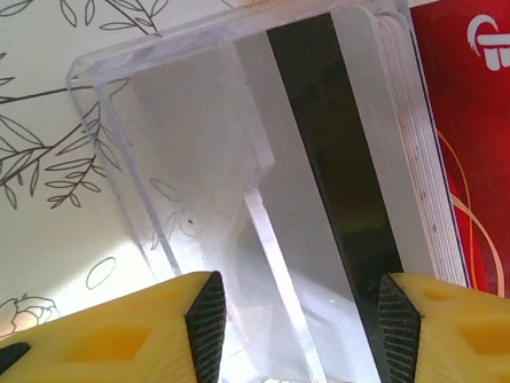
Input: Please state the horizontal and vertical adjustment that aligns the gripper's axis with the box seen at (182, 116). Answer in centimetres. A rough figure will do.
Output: left by 3 cm / up by 3 cm
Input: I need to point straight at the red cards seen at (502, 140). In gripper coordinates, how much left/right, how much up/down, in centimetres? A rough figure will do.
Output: right by 4 cm / up by 3 cm
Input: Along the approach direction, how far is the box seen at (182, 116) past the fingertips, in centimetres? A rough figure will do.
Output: 2 cm
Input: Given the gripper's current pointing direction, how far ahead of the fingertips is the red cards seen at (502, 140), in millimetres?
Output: 8 mm
